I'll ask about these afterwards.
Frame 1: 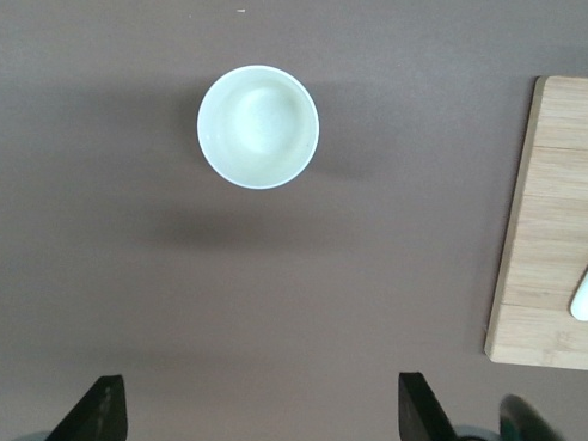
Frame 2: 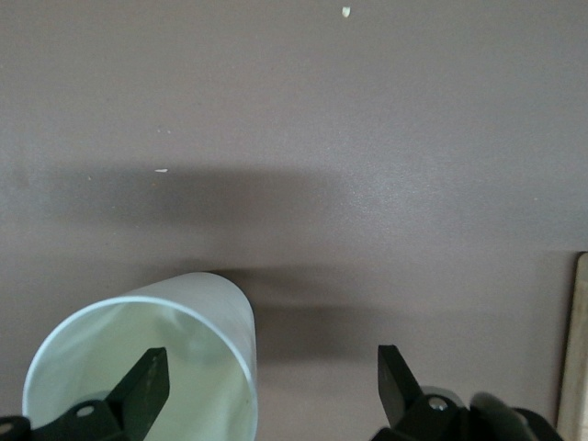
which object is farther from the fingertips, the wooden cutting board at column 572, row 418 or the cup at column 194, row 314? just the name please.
The wooden cutting board.

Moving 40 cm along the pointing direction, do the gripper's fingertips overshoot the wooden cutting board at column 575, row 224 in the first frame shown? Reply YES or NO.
YES.

